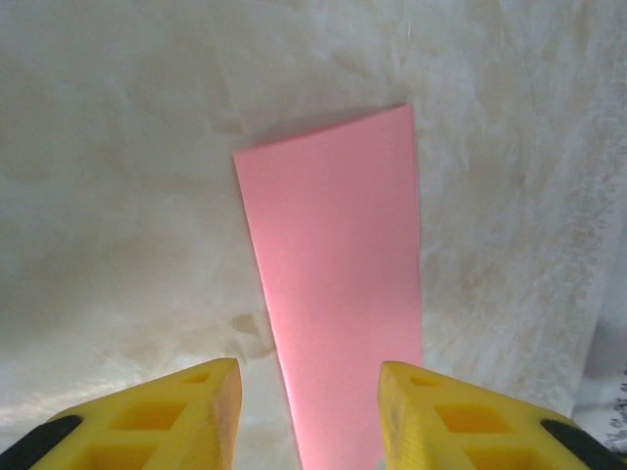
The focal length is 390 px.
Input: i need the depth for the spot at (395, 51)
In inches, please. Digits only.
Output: 6.4
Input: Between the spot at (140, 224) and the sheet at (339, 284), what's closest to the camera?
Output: spot at (140, 224)
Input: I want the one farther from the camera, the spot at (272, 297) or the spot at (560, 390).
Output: spot at (560, 390)
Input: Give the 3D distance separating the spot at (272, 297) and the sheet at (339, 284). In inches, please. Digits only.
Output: 1.4
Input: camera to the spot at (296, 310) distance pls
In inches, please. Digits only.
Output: 6.3
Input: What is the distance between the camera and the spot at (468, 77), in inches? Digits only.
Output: 8.0
